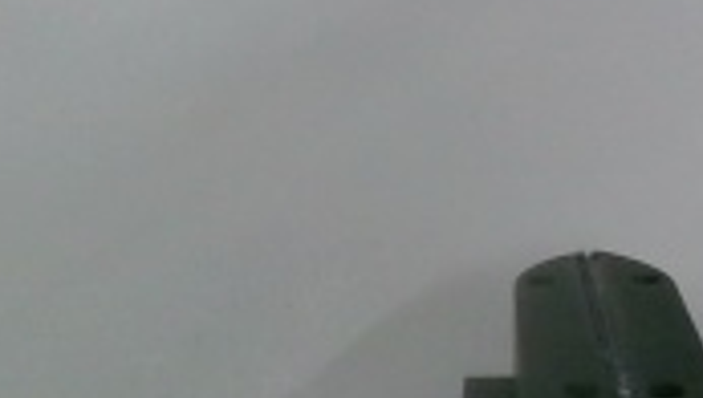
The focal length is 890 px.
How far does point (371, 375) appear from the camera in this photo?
0.385 ft

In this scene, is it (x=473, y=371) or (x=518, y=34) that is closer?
(x=473, y=371)

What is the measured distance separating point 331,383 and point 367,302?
0.041ft

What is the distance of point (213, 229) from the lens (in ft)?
0.436

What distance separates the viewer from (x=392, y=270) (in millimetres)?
125

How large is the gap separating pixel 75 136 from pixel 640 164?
8.6cm

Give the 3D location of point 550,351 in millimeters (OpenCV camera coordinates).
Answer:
(19, 14, 80)

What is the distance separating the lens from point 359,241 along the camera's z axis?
5.04 inches

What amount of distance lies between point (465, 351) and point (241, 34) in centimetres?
6.7

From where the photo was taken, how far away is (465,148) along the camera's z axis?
13.3cm

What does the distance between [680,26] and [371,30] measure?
0.163ft

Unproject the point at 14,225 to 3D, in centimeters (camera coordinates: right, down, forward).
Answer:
(-4.8, 0.4, 13.8)

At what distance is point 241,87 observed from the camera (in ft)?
0.478

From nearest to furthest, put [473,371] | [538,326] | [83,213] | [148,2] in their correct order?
1. [538,326]
2. [473,371]
3. [83,213]
4. [148,2]

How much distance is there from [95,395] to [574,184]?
0.072m

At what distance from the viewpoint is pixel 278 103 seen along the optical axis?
143 mm

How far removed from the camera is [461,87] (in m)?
0.139

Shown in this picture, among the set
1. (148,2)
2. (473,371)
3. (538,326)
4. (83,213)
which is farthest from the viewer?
(148,2)

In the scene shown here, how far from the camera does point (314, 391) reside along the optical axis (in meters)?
0.117

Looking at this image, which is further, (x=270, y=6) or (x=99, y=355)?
(x=270, y=6)

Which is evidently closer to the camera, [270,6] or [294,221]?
[294,221]

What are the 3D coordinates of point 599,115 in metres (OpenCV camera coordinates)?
(0.038, -0.013, 0.131)
